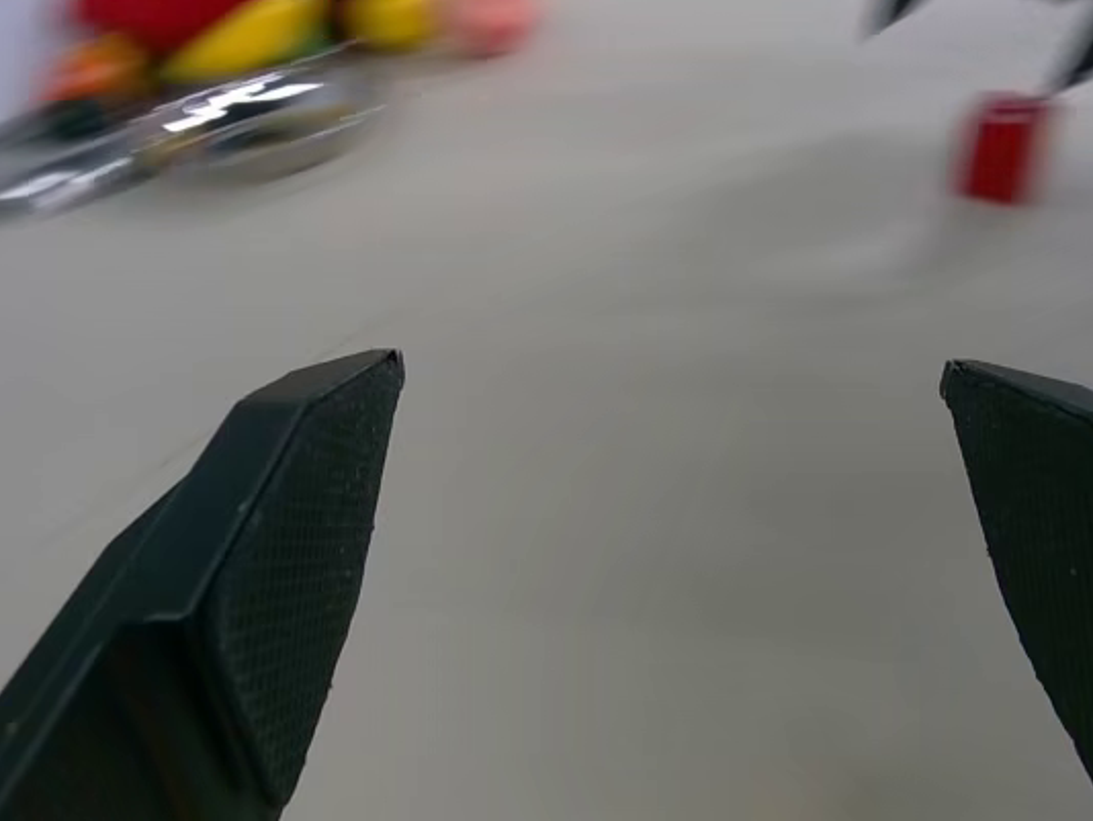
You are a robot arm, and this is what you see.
How broad is the red cube?
[A] 2.7 cm
[B] 4.7 cm
[C] 1.5 cm
[D] 0.9 cm

[A] 2.7 cm

I need the length of the red cube.
[A] 2.1 cm
[B] 4.5 cm

[B] 4.5 cm

